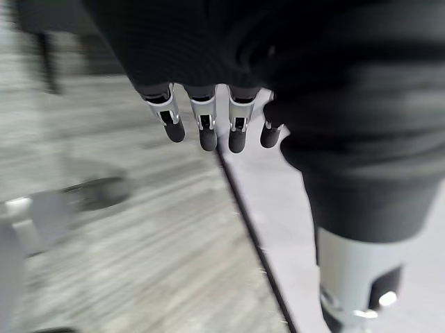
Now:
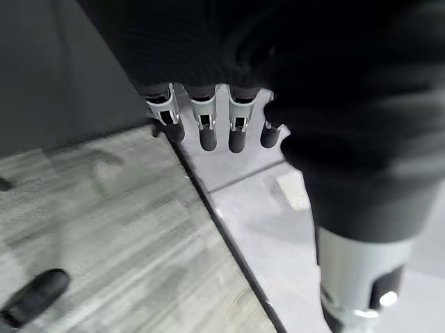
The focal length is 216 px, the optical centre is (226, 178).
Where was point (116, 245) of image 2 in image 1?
[132, 163]
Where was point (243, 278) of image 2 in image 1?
[241, 225]
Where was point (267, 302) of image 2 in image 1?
[261, 250]
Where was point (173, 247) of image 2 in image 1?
[182, 179]
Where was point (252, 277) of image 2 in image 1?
[250, 226]
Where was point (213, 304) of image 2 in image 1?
[212, 239]
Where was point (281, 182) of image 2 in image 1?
hidden
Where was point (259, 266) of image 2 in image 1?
[258, 212]
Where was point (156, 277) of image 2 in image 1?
[164, 200]
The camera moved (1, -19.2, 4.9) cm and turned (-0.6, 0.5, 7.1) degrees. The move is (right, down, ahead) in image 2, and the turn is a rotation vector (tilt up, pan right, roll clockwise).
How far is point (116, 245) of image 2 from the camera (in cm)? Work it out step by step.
Match in image 1: (132, 163)
Lens distortion: small
With the camera's turn undone = (132, 163) rotated by (0.6, -0.5, -7.1) degrees = (128, 173)
Shift in y = 173 - 245 = -72 px
Pixels from centre = 173 - 178 = -5 px
Depth = (focal length · move down - pixels from centre · move ahead) / shift = (216 · (-19.2) - (-5) · 4.9) / (-72) = (-4147.2 - (-24.5)) / (-72) = -4122.7 / (-72) = 57.3 cm
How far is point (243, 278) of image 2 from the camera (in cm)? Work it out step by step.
Match in image 1: (241, 225)
Lens distortion: small
With the camera's turn undone = (241, 225) rotated by (0.6, -0.5, -7.1) degrees = (245, 221)
Shift in y = 221 - 278 = -57 px
Pixels from centre = 221 - 178 = 43 px
Depth = (focal length · move down - pixels from centre · move ahead) / shift = (216 · (-19.2) - 43 · 4.9) / (-57) = (-4147.2 - 210.7) / (-57) = -4357.9 / (-57) = 76.5 cm
